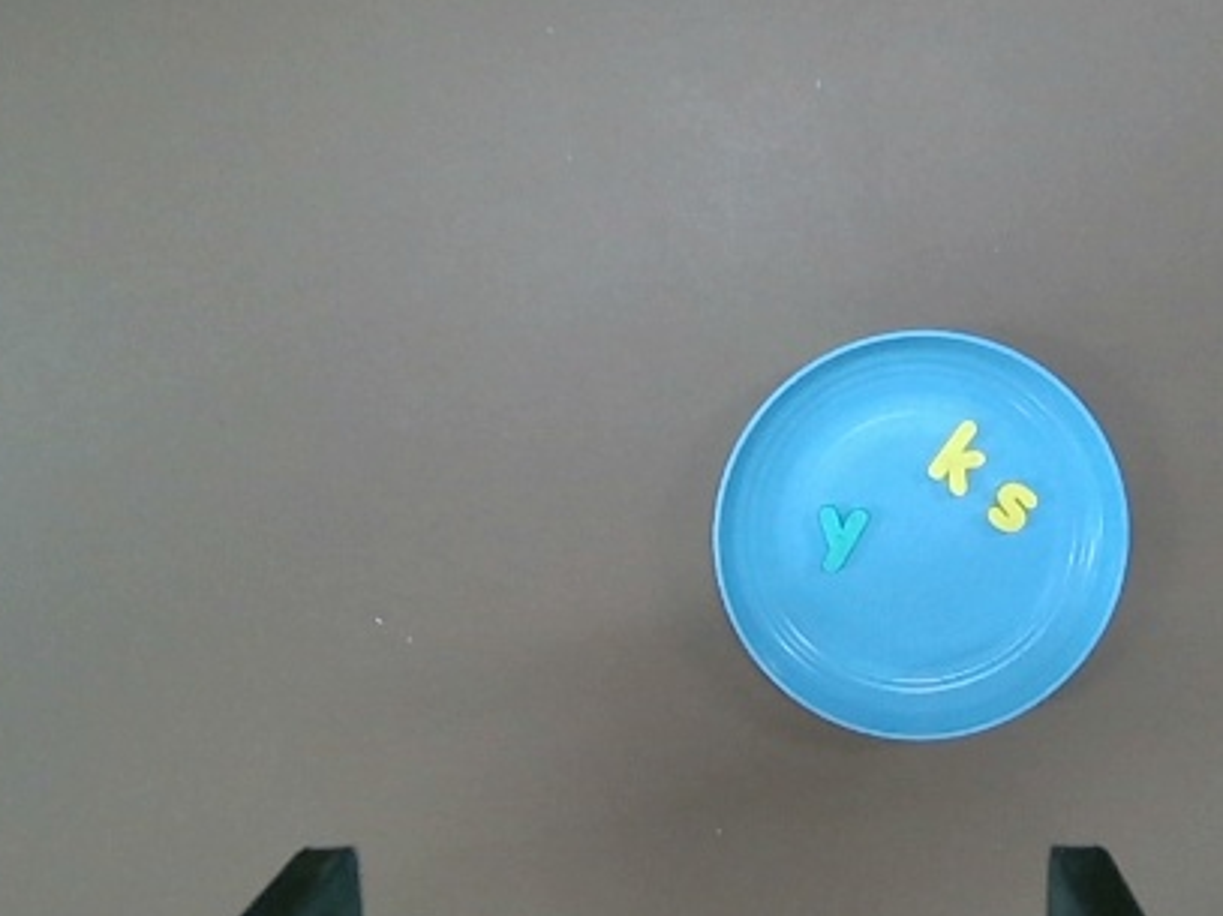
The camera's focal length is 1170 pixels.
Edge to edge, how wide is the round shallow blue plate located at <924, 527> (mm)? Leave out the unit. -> 196
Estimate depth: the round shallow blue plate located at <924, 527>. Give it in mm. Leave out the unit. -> 570
